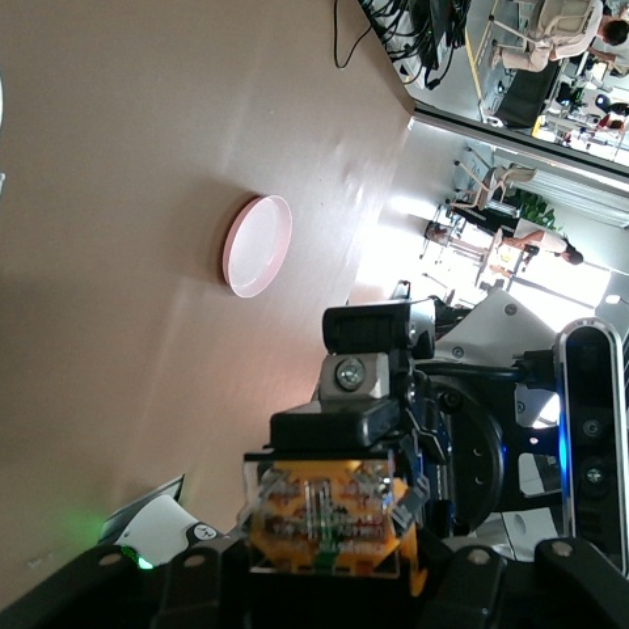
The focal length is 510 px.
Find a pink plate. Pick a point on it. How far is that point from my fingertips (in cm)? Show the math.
Where the fingertips would meet: at (344, 512), depth ≈ 16.4 cm
Pink plate: at (260, 235), depth ≈ 87.6 cm
Forward = object depth - fingertip depth = 87.6 - 16.4 = 71.2 cm
Right of the fingertips ≈ -19.0 cm
Down from the fingertips ≈ -20.9 cm
Total distance = √(forward² + right² + down²) = √(71.2² + (-19.0)² + (-20.9)²) = 76.6 cm
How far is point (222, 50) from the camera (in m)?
0.627
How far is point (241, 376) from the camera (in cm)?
103.4
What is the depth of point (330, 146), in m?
1.010
